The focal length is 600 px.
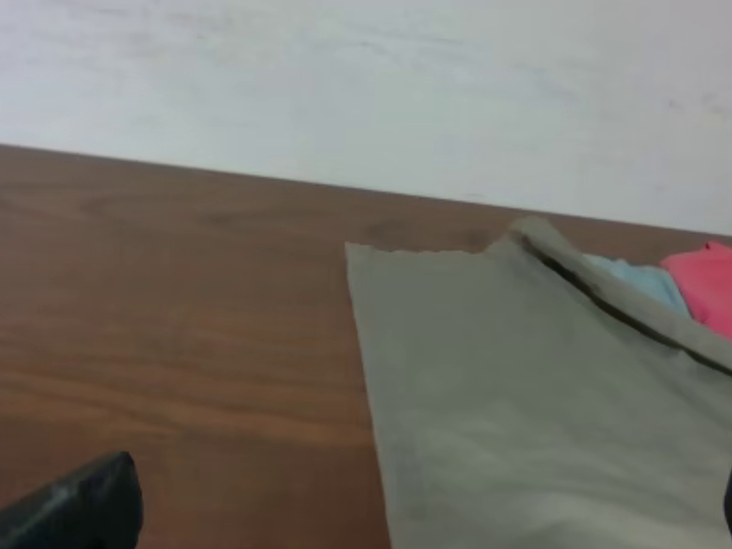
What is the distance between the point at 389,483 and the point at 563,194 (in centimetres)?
40.5

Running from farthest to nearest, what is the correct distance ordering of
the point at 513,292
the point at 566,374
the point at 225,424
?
1. the point at 513,292
2. the point at 566,374
3. the point at 225,424

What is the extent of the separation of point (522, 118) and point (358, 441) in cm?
37.4

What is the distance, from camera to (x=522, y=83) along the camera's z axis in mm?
549

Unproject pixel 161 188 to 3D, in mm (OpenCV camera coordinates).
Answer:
(-185, -78, 569)

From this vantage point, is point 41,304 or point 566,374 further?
point 41,304

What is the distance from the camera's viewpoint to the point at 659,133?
0.564 metres

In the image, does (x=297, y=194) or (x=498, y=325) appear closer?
(x=498, y=325)

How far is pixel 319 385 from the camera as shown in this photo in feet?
1.183

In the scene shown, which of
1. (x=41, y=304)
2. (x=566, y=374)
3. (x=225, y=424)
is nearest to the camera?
(x=225, y=424)

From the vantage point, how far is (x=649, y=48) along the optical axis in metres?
0.526

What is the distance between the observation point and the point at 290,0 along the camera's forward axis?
0.527 meters

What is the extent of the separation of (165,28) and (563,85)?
0.363 meters

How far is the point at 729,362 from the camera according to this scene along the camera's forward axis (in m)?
0.357

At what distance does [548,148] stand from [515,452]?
1.179 ft

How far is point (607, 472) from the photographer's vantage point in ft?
0.980

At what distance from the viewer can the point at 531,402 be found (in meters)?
0.346

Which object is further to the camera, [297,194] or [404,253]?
[297,194]

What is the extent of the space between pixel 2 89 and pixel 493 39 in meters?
0.453

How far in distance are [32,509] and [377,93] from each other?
1.726ft

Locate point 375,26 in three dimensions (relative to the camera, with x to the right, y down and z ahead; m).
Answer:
(0.009, -0.220, 0.533)

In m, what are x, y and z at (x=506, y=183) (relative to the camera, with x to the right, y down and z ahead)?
(0.144, -0.093, 0.601)

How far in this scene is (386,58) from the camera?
1.791 feet
